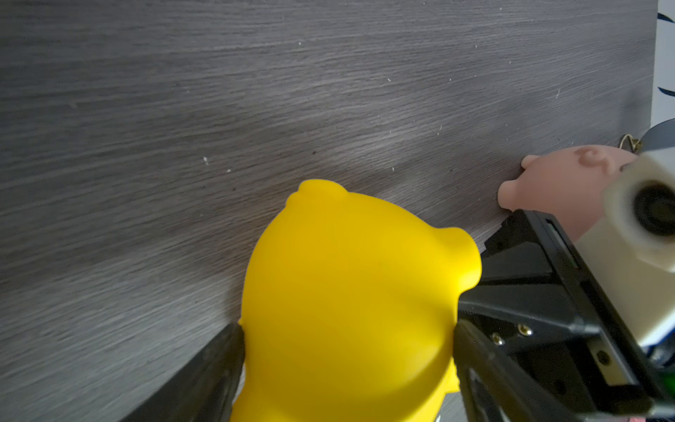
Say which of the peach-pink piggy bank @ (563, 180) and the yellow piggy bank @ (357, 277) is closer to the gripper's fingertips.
The yellow piggy bank
